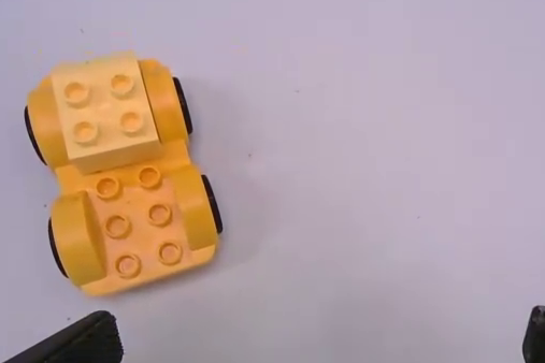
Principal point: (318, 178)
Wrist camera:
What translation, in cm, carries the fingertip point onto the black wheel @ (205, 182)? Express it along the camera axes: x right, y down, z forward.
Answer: (-4.7, -3.4, 7.9)
